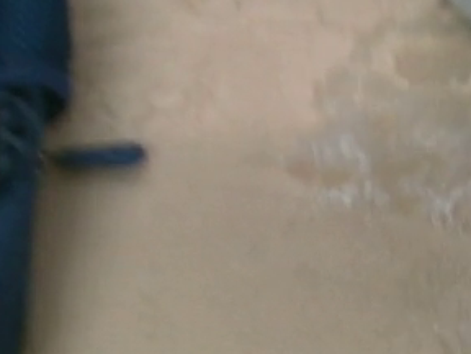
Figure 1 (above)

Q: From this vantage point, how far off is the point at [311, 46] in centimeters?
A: 23.8 cm.
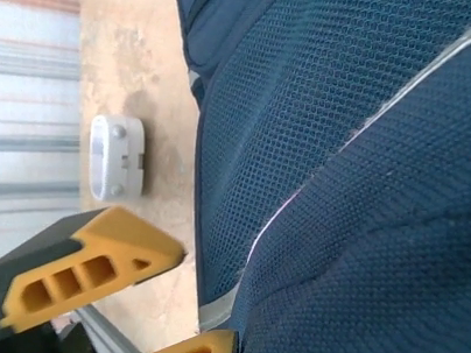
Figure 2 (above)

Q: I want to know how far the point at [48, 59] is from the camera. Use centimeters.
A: Looks like 71.3 cm.
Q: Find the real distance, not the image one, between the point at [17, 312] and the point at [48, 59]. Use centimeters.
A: ~63.3 cm
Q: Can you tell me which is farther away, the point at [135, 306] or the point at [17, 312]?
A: The point at [135, 306], I'd say.
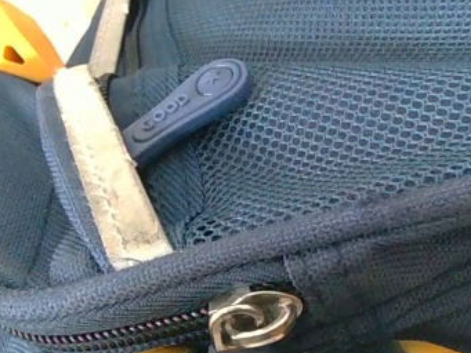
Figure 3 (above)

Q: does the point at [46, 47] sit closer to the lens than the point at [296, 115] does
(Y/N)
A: N
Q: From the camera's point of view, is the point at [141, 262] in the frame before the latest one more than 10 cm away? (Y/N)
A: Y
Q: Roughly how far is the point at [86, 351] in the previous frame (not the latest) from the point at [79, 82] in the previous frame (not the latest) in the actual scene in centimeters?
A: They're about 55.4 cm apart.
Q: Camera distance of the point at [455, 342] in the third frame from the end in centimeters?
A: The point at [455, 342] in the third frame from the end sits about 19.1 cm away.
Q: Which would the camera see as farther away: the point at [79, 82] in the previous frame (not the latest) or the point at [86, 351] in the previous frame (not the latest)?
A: It's the point at [79, 82] in the previous frame (not the latest).
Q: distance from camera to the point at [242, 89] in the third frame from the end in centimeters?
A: 23.4 cm from the camera.
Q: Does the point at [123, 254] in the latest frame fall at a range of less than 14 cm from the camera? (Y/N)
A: Y
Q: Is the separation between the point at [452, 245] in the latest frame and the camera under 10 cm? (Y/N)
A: Y
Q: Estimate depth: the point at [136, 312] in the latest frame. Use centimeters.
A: Maybe 8.1 cm.
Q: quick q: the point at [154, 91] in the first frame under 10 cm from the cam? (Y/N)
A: N
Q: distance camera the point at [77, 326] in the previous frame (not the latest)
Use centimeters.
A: The point at [77, 326] in the previous frame (not the latest) sits about 22.1 cm away.
